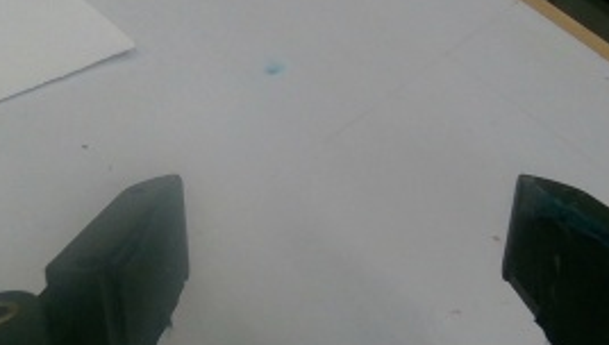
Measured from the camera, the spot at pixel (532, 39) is 0.366 m away.
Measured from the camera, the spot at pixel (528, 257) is 0.096 m away.
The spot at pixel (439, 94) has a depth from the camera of 0.276 m.
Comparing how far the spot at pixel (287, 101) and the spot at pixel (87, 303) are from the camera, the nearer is the spot at pixel (87, 303).
